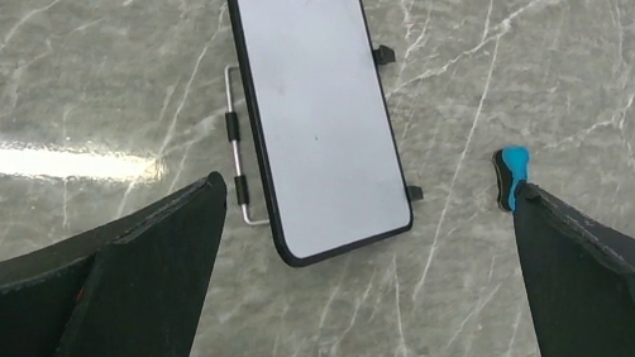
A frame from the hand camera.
> Range to the whiteboard at (333, 180)?
From where the picture was taken, the whiteboard at (333, 180) is about 37.3 cm away.
> Sideways adjustment for the whiteboard at (333, 180)?
Seen from the wrist camera, the whiteboard at (333, 180) is offset from the fingertips by 3.8 cm to the left.
